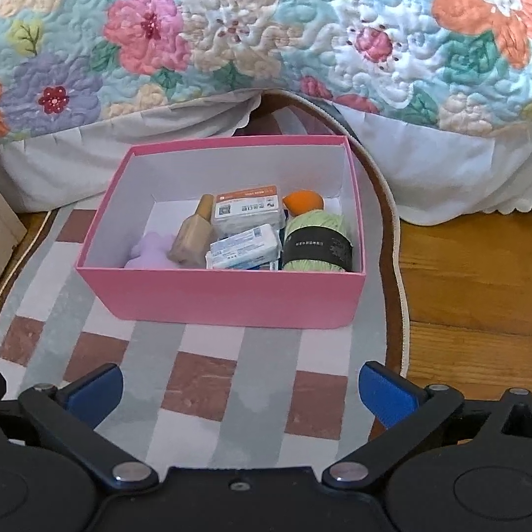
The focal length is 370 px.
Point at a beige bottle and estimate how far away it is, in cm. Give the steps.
Location: (193, 237)
Opposite edges: (182, 224), (215, 239)
Apparent size = sqrt((215 - 182)^2 + (239 - 224)^2) = 36 px
Actual size ≈ 4.6 cm
Distance from the camera = focal length * actual size / apparent size = 370 * 4.6 / 36 = 47.3 cm
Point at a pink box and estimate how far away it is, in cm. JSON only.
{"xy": [225, 299], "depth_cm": 35.6}
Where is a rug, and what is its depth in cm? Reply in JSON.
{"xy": [205, 385], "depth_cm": 37.3}
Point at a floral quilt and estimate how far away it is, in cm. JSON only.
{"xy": [244, 30], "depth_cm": 34.0}
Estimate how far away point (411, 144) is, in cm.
37.6
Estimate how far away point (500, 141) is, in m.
0.320
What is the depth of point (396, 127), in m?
0.372
